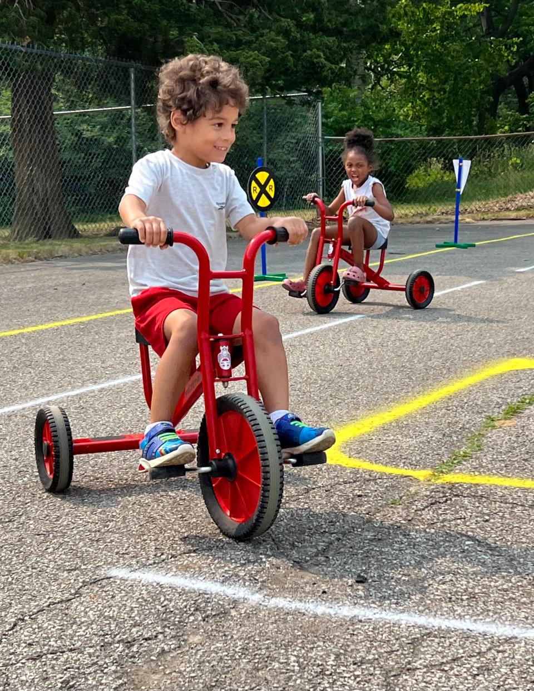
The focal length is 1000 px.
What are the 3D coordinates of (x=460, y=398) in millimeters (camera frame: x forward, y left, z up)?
(5363, -1042, -287)

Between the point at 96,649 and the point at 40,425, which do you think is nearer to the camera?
the point at 96,649

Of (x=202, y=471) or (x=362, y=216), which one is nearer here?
(x=202, y=471)

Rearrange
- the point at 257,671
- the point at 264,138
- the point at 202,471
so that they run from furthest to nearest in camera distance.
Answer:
the point at 264,138
the point at 202,471
the point at 257,671

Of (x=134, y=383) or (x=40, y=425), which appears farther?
(x=134, y=383)

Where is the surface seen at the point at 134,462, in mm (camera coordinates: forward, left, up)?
(4418, 585, -517)

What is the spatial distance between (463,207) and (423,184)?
46.6 inches

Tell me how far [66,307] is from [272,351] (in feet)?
19.7

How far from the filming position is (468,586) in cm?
301

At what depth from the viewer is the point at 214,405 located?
3.47 meters

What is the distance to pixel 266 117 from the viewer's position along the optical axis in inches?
709

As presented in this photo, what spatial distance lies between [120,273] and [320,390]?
6.91 m

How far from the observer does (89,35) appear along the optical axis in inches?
655

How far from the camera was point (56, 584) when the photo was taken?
10.1 feet

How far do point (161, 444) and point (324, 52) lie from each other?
15223mm

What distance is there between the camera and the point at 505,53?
1302 inches

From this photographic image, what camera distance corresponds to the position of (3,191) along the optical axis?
17891mm

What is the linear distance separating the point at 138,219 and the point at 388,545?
1.37 meters

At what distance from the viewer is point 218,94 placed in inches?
149

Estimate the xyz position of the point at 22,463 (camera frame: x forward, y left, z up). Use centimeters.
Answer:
(440, 108, -52)

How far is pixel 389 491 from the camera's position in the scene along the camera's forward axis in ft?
12.8

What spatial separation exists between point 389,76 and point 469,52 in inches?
132

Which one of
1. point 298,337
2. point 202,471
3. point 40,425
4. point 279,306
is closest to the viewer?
point 202,471
